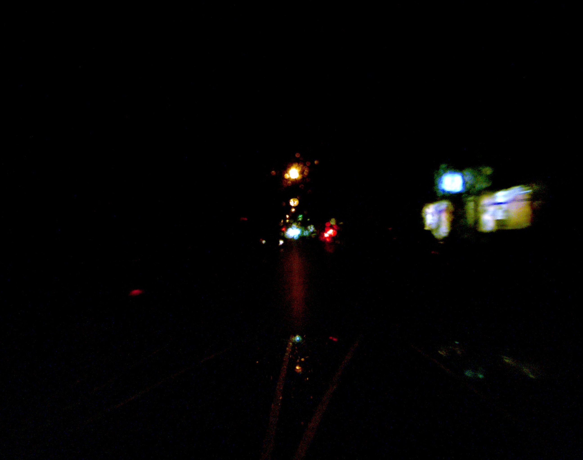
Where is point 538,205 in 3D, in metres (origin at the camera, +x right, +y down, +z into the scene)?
(7.93, -0.86, 6.60)

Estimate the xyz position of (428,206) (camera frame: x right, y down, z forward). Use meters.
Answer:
(7.99, -1.54, 12.03)

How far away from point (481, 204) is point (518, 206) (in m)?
1.09

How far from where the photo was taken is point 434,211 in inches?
468

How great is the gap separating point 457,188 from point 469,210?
1516mm

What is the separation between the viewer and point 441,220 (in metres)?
12.5

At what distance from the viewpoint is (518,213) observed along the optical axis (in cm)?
797

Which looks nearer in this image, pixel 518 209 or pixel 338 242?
pixel 518 209

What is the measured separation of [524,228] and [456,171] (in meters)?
3.92

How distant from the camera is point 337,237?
20205 millimetres

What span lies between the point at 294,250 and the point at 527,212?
510 inches

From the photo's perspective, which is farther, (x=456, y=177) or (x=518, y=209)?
(x=456, y=177)

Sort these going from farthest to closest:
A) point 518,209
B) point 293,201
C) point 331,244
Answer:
1. point 293,201
2. point 331,244
3. point 518,209

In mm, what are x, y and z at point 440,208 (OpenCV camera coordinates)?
(8208, -1328, 11393)

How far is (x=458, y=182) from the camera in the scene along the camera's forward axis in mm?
9716

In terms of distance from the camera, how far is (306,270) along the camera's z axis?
868 centimetres

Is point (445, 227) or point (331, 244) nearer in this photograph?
point (445, 227)

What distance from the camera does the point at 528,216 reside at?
7294 millimetres

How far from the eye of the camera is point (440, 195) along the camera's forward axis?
11318 mm

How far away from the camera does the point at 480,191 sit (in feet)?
28.3

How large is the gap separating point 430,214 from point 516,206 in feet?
15.0

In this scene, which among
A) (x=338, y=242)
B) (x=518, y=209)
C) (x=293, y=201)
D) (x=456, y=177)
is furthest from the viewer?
(x=293, y=201)

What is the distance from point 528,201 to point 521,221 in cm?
119
